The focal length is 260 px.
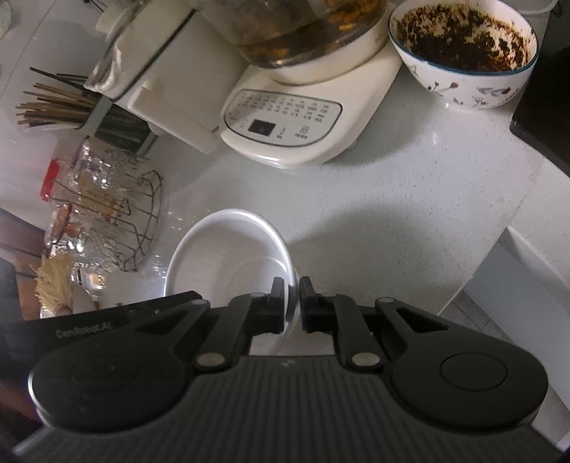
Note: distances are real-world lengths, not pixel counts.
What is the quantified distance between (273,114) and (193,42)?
0.133 metres

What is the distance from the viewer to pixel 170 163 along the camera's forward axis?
14.47 inches

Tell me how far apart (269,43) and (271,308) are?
195 mm

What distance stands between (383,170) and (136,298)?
1.170 ft

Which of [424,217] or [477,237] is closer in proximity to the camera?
[477,237]

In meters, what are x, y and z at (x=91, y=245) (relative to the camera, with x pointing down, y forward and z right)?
(0.037, 0.275, -0.260)

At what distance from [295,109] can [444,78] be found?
0.127 m

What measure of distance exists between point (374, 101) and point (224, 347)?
0.194 meters

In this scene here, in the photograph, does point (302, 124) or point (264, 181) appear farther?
point (264, 181)

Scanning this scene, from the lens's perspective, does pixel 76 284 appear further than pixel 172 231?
Yes

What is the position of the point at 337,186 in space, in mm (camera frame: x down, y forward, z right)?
(-26, 215, 41)

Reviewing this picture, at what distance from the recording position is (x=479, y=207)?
5.95 inches

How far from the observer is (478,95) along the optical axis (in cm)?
12.8

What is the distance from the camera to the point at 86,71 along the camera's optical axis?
1.056 ft

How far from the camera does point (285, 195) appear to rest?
0.239m

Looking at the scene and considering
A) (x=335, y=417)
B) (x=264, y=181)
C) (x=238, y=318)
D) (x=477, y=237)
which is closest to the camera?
(x=335, y=417)

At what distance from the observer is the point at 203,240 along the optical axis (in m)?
0.179

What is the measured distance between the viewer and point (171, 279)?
6.94 inches

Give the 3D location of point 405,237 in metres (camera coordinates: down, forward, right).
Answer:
(0.014, 0.175, 0.084)

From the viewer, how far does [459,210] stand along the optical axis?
159mm

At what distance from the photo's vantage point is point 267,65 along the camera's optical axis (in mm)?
206

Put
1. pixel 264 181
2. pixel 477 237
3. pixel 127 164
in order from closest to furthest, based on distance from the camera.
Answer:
pixel 477 237, pixel 264 181, pixel 127 164

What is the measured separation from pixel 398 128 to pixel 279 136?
10.2 cm
